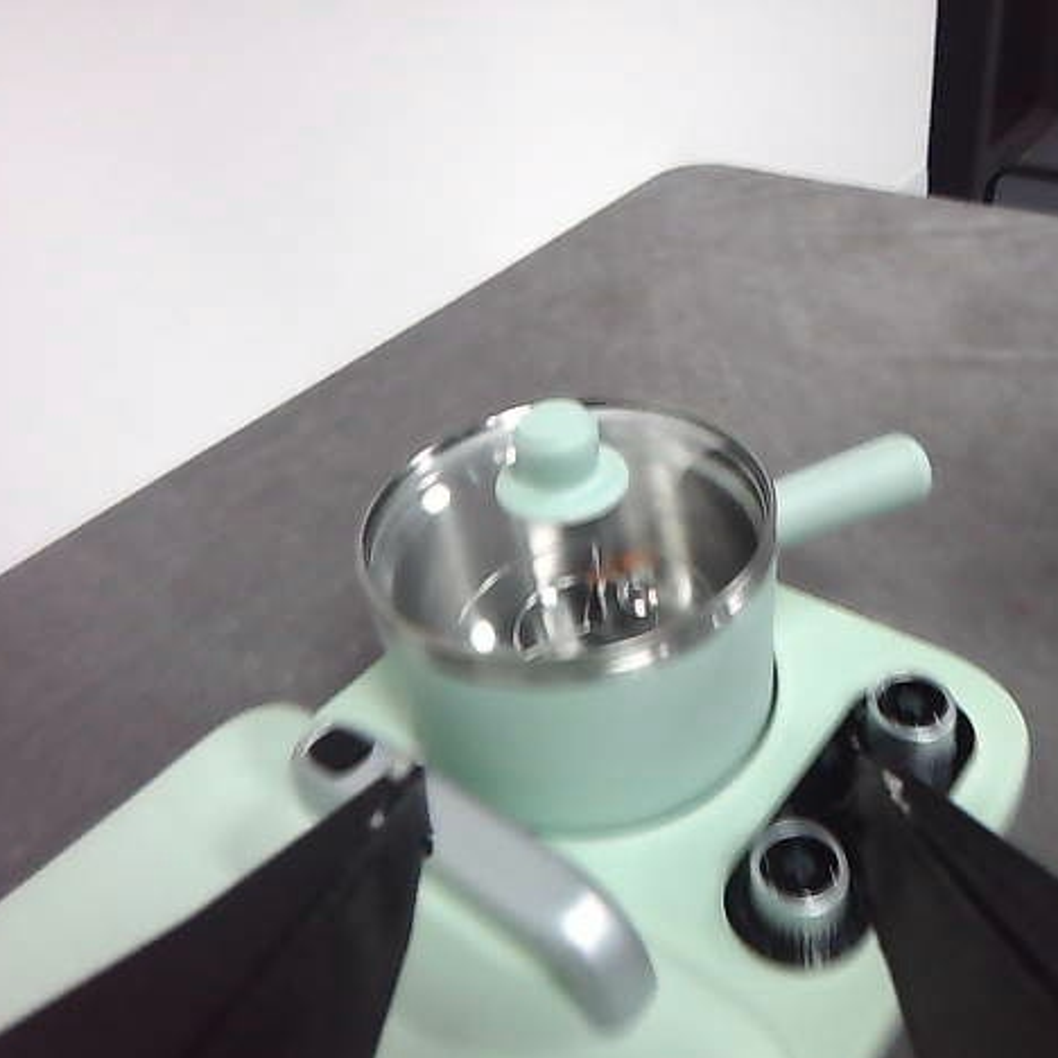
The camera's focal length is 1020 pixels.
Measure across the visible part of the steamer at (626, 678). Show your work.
Real size ≈ 17.6 cm
Opposite edges: (610, 828), (655, 410)
Size in pixels = sqrt((655 - 610)^2 + (828 - 410)^2) = 420 px
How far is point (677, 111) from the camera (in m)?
1.046
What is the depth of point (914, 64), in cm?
147.2
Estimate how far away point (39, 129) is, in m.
0.575
